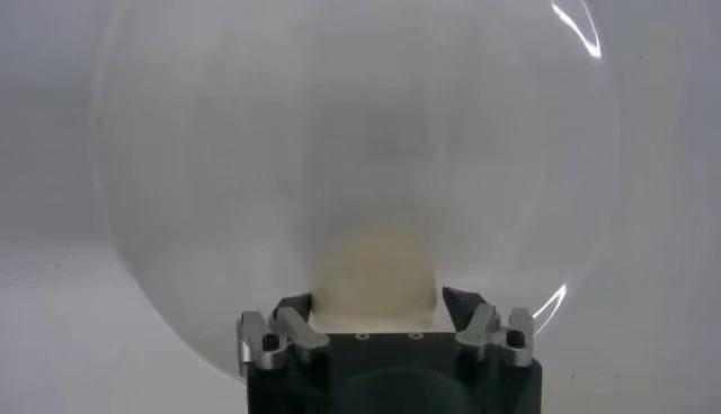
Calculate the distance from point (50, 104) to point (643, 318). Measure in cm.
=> roughly 44.4 cm
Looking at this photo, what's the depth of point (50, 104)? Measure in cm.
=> roughly 19.7 cm
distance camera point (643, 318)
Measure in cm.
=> roughly 30.9 cm
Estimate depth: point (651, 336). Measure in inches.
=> roughly 12.3 in
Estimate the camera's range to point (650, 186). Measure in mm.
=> roughly 290 mm
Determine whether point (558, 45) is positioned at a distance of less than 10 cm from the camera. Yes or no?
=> no
